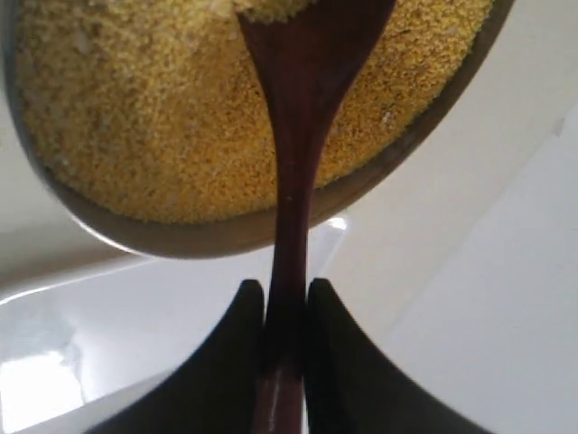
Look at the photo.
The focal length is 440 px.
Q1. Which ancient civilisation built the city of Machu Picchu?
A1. The Inca

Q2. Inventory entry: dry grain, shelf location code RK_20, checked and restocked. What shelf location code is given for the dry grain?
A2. The shelf location code is RK_20.

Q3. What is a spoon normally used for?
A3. A spoon is normally used for scooping, stirring or serving food.

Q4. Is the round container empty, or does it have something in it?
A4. It has something in it

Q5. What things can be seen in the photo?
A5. A dark reddish-brown spoon-like utensil, a round container of yellow grains, a pale surface and black gripper fingers are in view.

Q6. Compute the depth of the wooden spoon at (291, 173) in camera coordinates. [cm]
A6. 11.0 centimetres.

